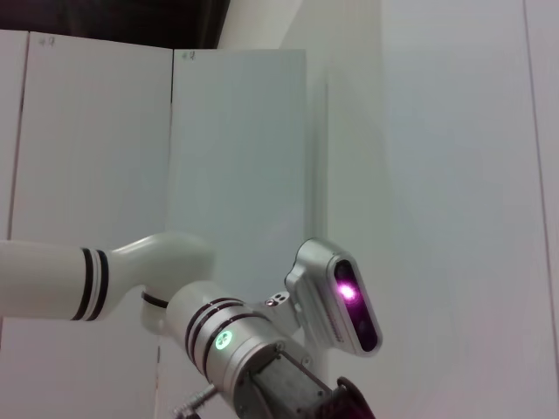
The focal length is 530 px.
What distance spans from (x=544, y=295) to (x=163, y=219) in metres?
1.028

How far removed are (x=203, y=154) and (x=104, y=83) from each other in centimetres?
33.6

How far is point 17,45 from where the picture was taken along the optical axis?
1.416 meters

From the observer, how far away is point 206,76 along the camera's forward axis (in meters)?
1.440

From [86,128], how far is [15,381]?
66.2 centimetres

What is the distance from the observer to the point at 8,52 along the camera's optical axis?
1.408m

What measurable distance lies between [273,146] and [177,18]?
331.0 cm

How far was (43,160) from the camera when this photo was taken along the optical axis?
138.7cm

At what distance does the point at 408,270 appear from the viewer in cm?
83.1

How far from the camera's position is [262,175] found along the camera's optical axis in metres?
1.386

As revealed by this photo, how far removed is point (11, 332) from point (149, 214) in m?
0.444

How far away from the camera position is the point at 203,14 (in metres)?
3.719

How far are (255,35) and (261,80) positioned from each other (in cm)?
83.8

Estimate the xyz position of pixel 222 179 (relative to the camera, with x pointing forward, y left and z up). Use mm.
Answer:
(1393, 167, 87)

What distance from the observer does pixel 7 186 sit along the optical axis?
1358mm

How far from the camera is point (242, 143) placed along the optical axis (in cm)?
140.4

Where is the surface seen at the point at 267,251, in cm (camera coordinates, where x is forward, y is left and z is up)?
(135.4, 4.6, -10.2)

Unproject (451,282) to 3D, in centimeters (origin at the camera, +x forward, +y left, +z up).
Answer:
(71.6, -22.3, -9.5)
